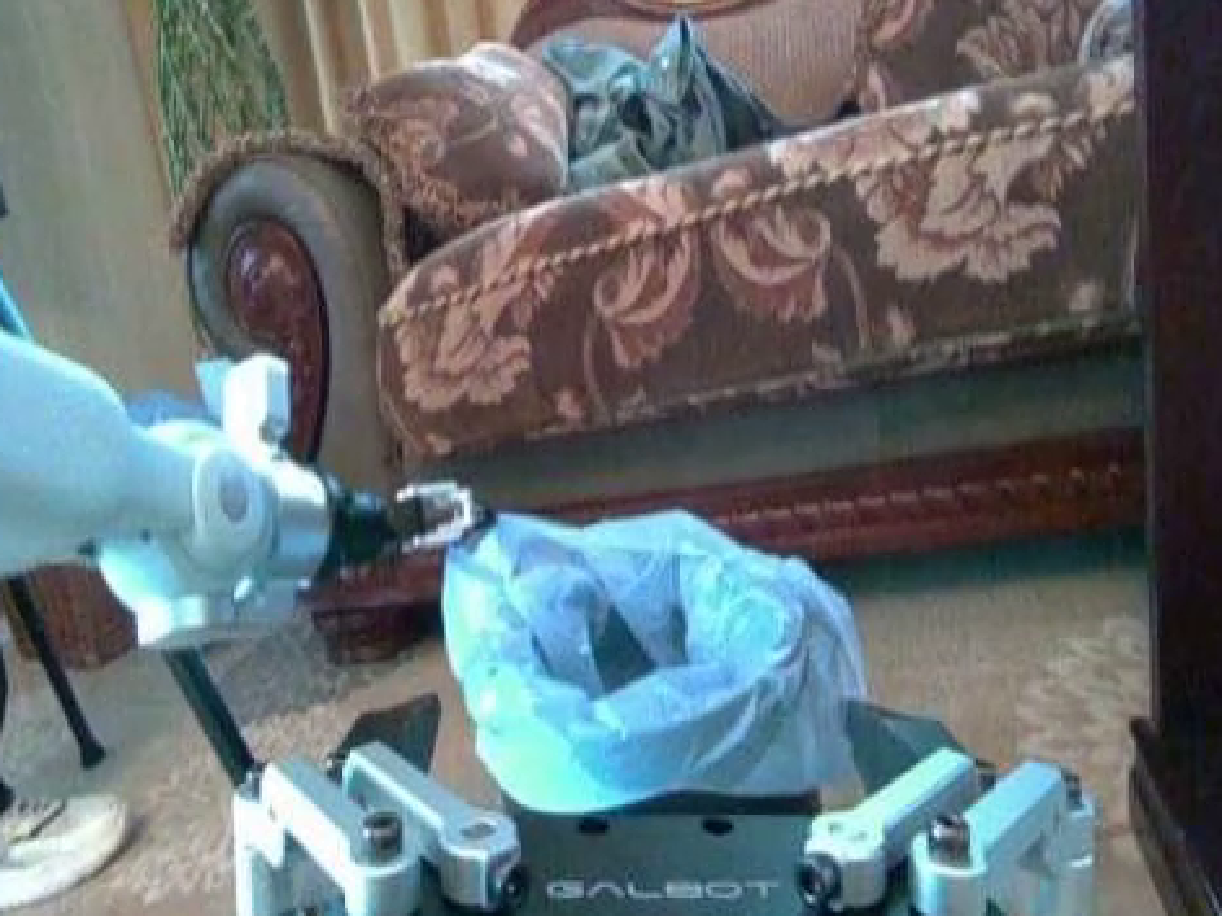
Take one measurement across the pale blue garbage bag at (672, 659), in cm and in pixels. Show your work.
Real size ≈ 27.1 cm
Endpoints: (453, 667), (860, 654)
Size in the image = √((860 − 453)² + (667 − 654)²) = 407 px
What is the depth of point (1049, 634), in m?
0.979
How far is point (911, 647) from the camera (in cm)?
102.6
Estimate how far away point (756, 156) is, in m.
1.007
